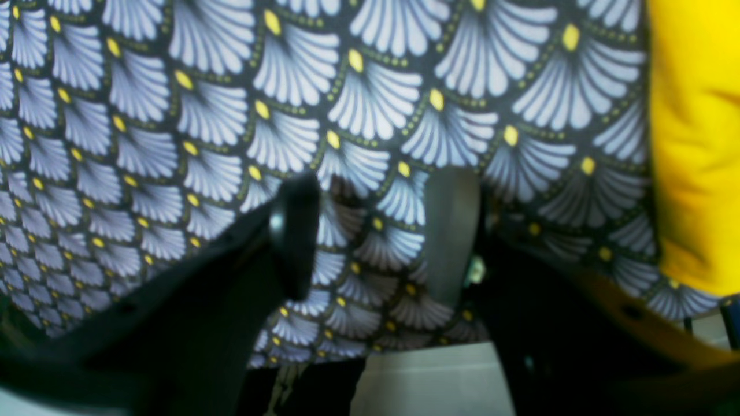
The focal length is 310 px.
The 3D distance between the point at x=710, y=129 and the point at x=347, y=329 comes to 160 mm.
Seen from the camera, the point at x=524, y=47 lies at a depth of 84 mm.
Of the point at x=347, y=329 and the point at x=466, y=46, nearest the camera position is the point at x=466, y=46.
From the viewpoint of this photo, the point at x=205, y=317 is 66 mm away.
